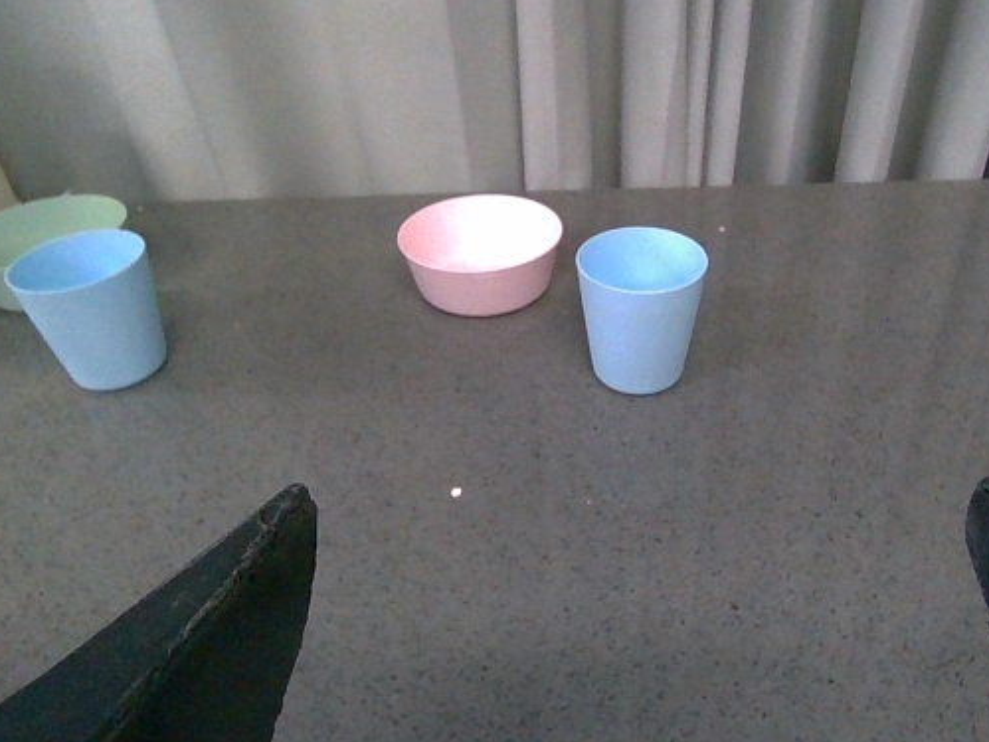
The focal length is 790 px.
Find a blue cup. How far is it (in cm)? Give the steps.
Pixel: (641, 276)
Opposite edges: (641, 228), (641, 394)
Apparent size = 394 - 228 = 166 px
Actual size ≈ 10.5 cm
Depth = focal length × actual size / apparent size = 790 × 10.5 / 166 = 50.0 cm
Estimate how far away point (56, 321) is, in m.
0.460
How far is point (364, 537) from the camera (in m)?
0.397
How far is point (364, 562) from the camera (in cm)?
38.3
